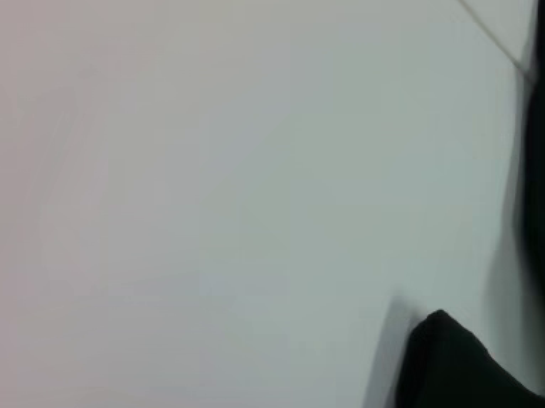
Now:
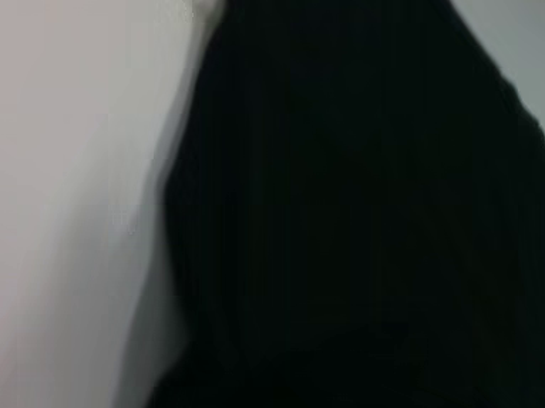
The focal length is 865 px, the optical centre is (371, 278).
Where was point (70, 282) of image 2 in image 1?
[472, 294]
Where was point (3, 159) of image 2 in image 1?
[419, 196]
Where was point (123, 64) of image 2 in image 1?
[478, 116]
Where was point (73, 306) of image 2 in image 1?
[476, 313]
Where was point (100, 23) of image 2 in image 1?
[459, 83]
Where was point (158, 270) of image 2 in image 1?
[524, 286]
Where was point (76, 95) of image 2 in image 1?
[453, 143]
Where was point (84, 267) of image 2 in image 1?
[479, 283]
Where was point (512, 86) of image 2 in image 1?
out of view
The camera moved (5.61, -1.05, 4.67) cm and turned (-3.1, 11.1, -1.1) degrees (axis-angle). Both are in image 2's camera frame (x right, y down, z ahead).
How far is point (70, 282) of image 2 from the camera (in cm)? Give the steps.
Same point in image 1: (472, 294)
Lens distortion: small
With the camera's turn undone = (472, 294) rotated by (3.1, -11.1, 1.1) degrees = (304, 247)
Parallax in x = 304 − 70 = 234 px
Pixels from centre = 304 − 371 = -67 px
Depth = (focal length × move right − pixels from centre × move ahead) / parallax = (865 × 5.61 − (-67) × 4.67) / 234 = (4852.65 − (-312.89)) / 234 = 5165.54 / 234 = 22.1 cm
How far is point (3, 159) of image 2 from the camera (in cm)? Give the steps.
Same point in image 1: (419, 196)
Lens distortion: small
With the camera's turn undone = (419, 196) rotated by (3.1, -11.1, 1.1) degrees = (252, 147)
Parallax in x = 252 − 3 = 249 px
Pixels from centre = 252 − 371 = -119 px
Depth = (focal length × move right − pixels from centre × move ahead) / parallax = (865 × 5.61 − (-119) × 4.67) / 249 = (4852.65 − (-555.73)) / 249 = 5408.38 / 249 = 21.7 cm
